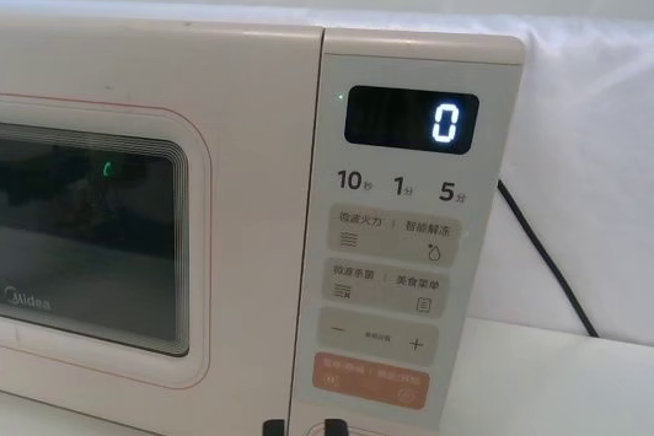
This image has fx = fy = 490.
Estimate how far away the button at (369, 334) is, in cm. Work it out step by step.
Actual size ≈ 5.7 cm
Endpoints: (319, 326), (435, 346)
Apparent size = √((435 - 319)² + (346 - 326)²) = 118 px
Distance from the camera = focal length · actual size / apparent size = 490 · 5.7 / 118 = 23.7 cm
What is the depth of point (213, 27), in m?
0.213
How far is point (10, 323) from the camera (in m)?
0.317
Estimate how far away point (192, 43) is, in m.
0.215
